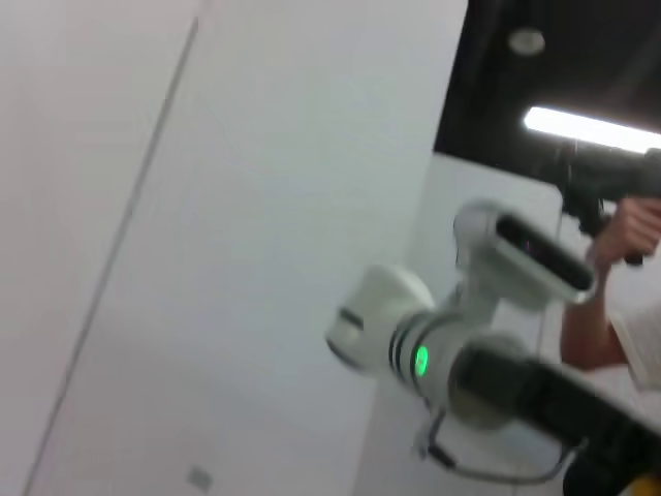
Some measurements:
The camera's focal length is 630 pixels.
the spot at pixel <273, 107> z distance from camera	92 cm.
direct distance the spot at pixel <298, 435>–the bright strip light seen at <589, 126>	336 cm.
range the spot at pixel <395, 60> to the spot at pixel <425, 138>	13 cm.
